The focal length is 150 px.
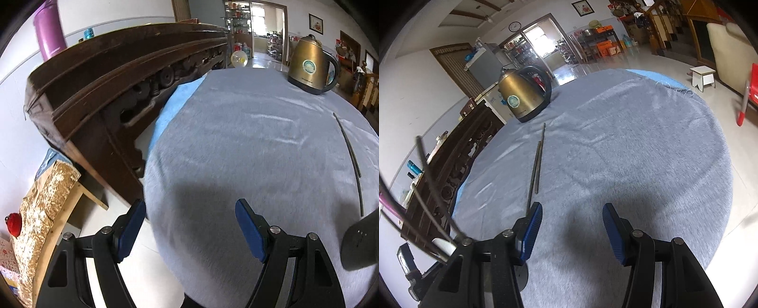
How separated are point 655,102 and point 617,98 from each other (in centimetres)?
10.4

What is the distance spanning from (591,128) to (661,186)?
0.613 ft

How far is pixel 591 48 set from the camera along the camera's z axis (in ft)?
9.739

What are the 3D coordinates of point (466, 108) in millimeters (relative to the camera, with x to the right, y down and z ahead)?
(-1133, -639, 1178)

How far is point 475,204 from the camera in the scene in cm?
35.9

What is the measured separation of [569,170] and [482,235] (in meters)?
0.253

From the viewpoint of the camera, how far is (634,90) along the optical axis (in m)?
0.308

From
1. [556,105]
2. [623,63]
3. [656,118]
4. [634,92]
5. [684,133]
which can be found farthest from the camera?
[623,63]

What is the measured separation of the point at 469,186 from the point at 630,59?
3.231 metres

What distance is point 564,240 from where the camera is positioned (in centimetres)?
17.9

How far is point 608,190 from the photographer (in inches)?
7.62

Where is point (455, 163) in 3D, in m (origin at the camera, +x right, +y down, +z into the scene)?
(-0.551, -0.020, 0.527)

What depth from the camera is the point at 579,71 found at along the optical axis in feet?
9.759

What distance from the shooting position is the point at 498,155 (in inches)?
18.45

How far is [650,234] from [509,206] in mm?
262

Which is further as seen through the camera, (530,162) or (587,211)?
(530,162)

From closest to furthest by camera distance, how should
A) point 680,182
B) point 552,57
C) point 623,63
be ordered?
point 680,182, point 623,63, point 552,57

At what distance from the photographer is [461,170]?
556mm

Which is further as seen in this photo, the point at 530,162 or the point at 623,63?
the point at 623,63

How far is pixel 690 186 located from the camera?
13.4 centimetres

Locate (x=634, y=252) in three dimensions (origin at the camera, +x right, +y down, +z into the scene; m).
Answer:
(0.035, 0.047, 0.065)

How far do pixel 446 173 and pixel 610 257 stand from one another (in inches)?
26.97

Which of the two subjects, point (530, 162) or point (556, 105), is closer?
point (530, 162)
